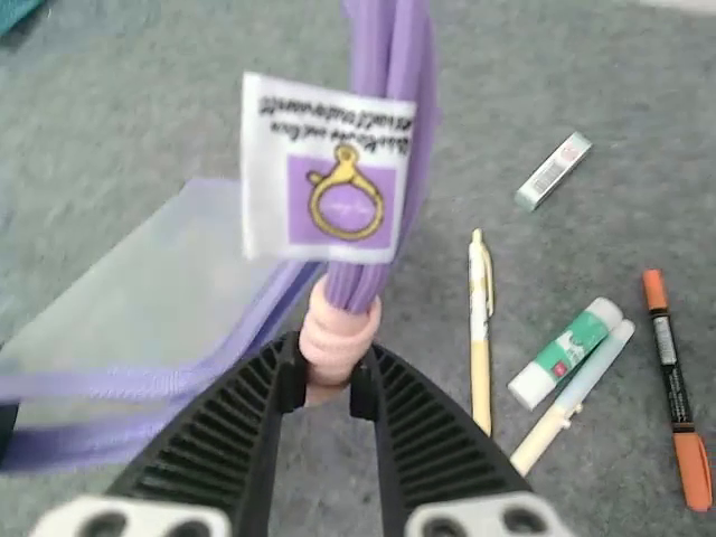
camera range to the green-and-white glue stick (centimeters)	30.9
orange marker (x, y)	<674, 393>
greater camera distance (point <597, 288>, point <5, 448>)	point <597, 288>
